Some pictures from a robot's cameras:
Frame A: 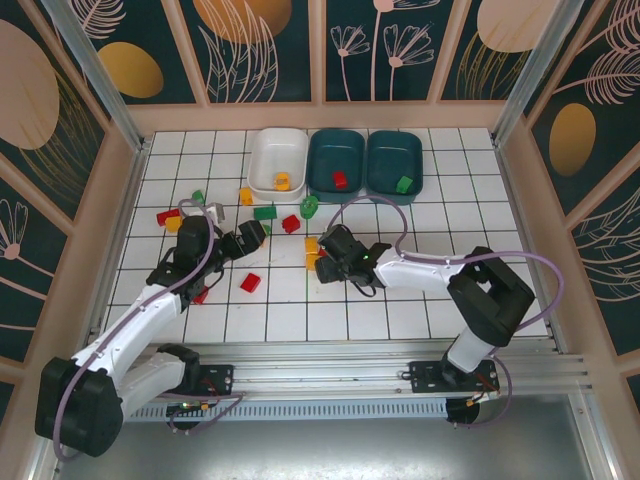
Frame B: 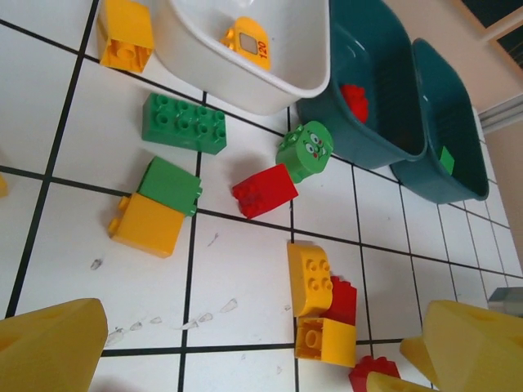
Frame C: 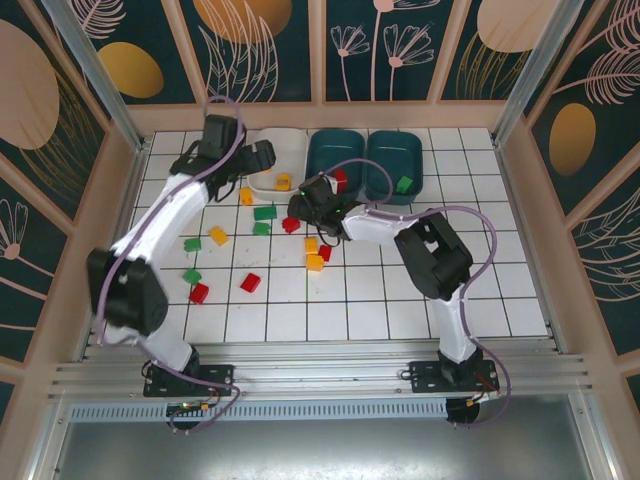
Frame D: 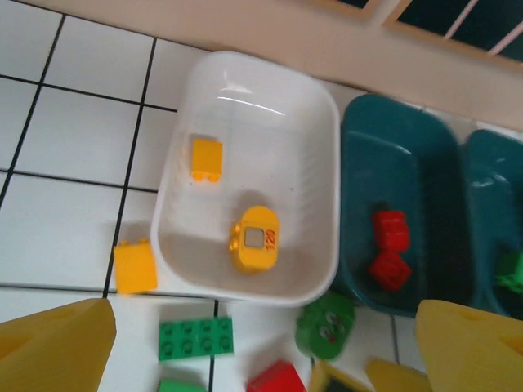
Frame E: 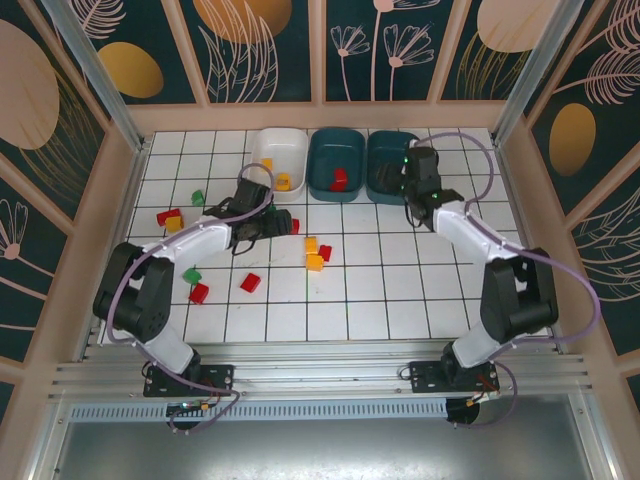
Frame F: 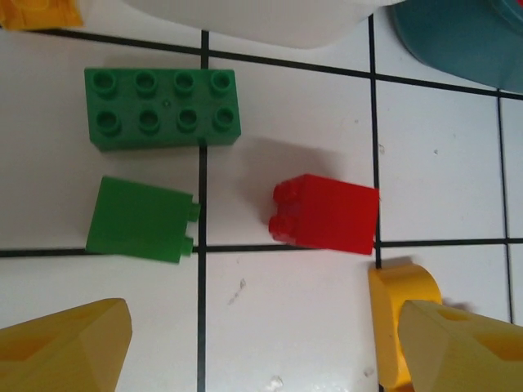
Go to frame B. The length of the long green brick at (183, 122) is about 6.5 cm.
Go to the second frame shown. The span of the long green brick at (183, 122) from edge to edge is 3.5 cm.
